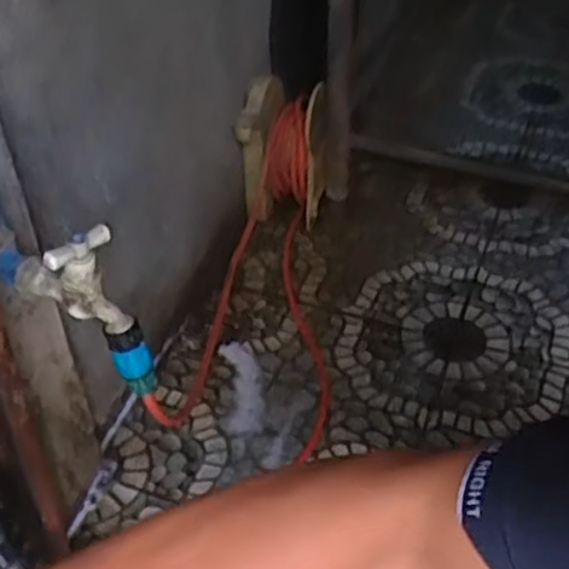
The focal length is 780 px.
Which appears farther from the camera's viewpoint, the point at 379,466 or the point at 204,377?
the point at 204,377

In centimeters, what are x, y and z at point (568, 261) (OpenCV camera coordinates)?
(47.3, -3.8, 128.6)

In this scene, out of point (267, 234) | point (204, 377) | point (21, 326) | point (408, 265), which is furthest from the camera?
point (267, 234)

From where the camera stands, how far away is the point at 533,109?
1671mm

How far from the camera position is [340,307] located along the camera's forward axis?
129.0 cm

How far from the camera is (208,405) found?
110.2 cm

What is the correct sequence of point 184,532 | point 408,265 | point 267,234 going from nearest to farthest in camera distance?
1. point 184,532
2. point 408,265
3. point 267,234

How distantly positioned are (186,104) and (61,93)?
27.9cm

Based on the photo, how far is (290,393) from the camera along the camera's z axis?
1.08 metres

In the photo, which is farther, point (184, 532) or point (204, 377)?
point (204, 377)

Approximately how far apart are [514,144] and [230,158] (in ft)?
2.13

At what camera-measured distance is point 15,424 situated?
0.69m

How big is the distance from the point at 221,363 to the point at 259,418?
0.12 meters

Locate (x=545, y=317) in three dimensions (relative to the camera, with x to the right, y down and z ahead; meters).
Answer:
(0.402, 0.050, 1.189)

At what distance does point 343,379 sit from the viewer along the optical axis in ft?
3.64

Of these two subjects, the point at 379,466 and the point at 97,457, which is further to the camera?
the point at 97,457

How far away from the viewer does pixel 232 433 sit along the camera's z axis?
1.07m

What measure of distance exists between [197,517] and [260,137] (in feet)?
3.31

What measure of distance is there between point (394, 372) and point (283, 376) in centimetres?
16.3

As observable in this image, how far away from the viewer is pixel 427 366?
1.14 metres

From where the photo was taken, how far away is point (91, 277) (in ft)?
2.13

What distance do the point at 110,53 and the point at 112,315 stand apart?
0.44 meters

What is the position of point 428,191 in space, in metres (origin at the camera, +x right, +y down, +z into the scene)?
(0.269, -0.174, 1.450)
